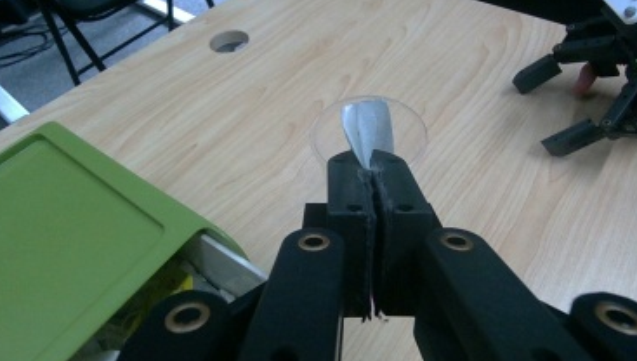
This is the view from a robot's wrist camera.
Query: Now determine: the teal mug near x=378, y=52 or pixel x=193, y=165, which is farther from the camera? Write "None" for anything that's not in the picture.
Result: None
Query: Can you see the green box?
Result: Yes
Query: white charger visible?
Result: No
